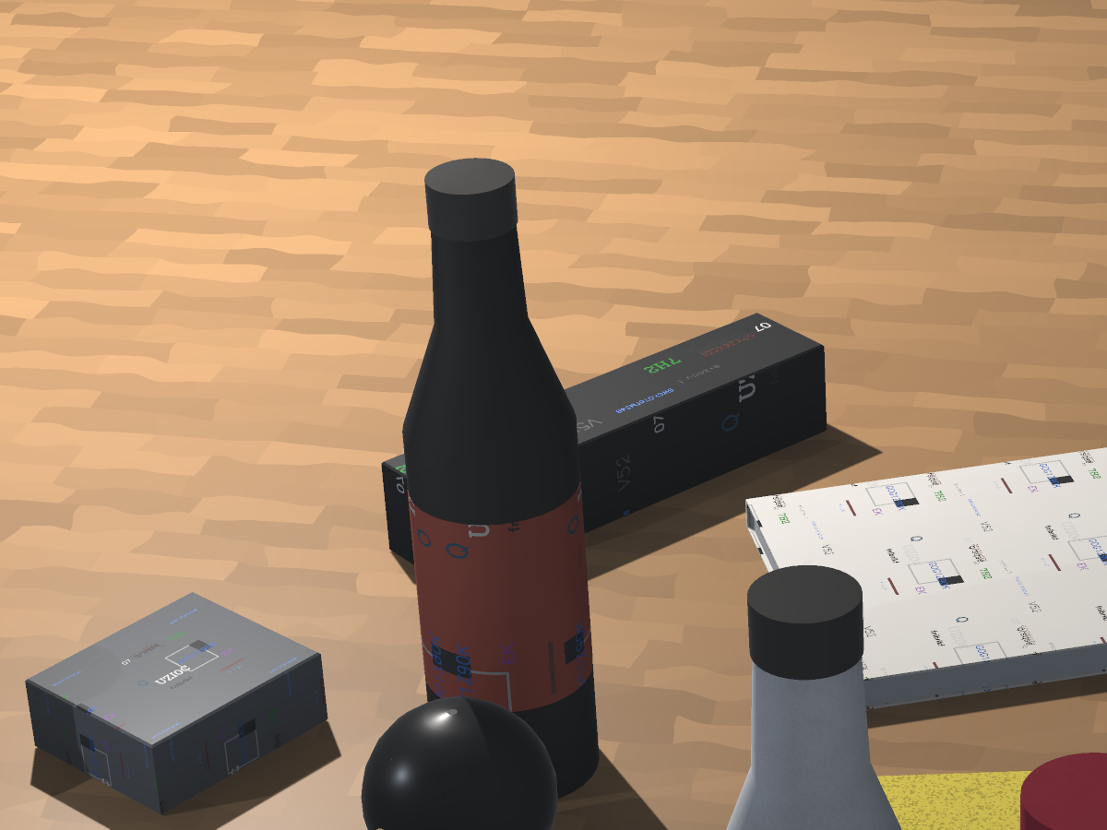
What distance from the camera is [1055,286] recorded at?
1608 mm

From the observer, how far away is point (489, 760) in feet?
3.88

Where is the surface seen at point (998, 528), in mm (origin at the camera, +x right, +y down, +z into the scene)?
(173, 44, 1389)

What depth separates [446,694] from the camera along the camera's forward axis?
1.25 metres

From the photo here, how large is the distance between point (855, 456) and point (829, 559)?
0.11m

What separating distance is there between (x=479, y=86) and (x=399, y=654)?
568 mm

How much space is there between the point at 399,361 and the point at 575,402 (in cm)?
15.6

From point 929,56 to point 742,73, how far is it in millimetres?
98

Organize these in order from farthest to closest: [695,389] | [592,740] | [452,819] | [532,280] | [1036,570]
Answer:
[532,280], [695,389], [1036,570], [592,740], [452,819]

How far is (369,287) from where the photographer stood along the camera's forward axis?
1.65 metres

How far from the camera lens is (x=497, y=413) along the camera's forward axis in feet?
3.92

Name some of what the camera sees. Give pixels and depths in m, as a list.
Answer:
- box (176, 701): 1.283 m

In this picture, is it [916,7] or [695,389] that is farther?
[916,7]

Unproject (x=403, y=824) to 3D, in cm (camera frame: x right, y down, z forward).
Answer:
(-5.0, 13.6, 118.4)

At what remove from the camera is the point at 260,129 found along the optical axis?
1.83 metres

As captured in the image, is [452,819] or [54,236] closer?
[452,819]

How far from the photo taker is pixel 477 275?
3.879 feet

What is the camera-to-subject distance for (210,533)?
57.22 inches
